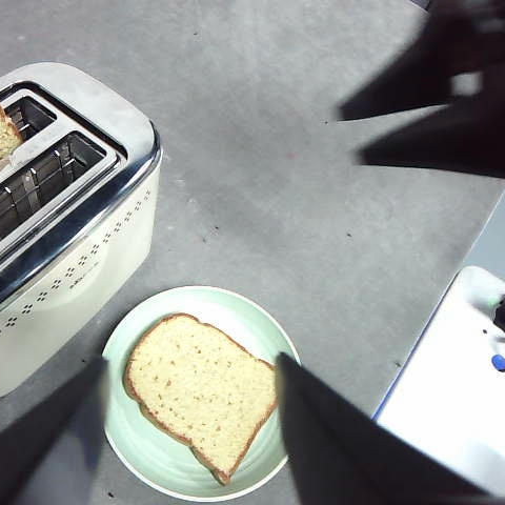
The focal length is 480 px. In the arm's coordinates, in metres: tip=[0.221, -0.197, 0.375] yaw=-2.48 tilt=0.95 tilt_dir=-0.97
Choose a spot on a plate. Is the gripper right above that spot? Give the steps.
Plate: at (156, 458)
Going straight down, the gripper lands: below the image
Offset right in the image ≈ -0.006 m
Offset up in the image ≈ 0.041 m
Image right, in the arm's axes = (cos(yaw), sin(yaw)) = (cos(-2.48), sin(-2.48)) = (-0.789, -0.614)
Image up, in the arm's axes = (-sin(yaw), cos(yaw)) = (0.614, -0.789)
Move = offset right * image right + offset up * image up = -0.006 * (-0.789, -0.614) + 0.041 * (0.614, -0.789) = (0.030, -0.029) m
New position = tip + move = (0.221, -0.197) + (0.030, -0.029) = (0.251, -0.226) m
Length of the move = sqrt(0.030^2 + (-0.029)^2) = 0.042 m
Lined up (within 0.02 m)? 0.042 >= 0.02, so no
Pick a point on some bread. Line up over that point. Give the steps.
Bread: at (198, 384)
Going straight down, the gripper lands: below the image
Offset right in the image ≈ 0.029 m
Offset up in the image ≈ 0.099 m
Image right, in the arm's axes = (cos(yaw), sin(yaw)) = (cos(-2.48), sin(-2.48)) = (-0.789, -0.614)
Image up, in the arm's axes = (-sin(yaw), cos(yaw)) = (0.614, -0.789)
Move = offset right * image right + offset up * image up = 0.029 * (-0.789, -0.614) + 0.099 * (0.614, -0.789) = (0.038, -0.096) m
New position = tip + move = (0.221, -0.197) + (0.038, -0.096) = (0.259, -0.293) m
Length of the move = sqrt(0.038^2 + (-0.096)^2) = 0.103 m
Lined up to begin with (within 0.02 m)? 0.103 >= 0.02, so no
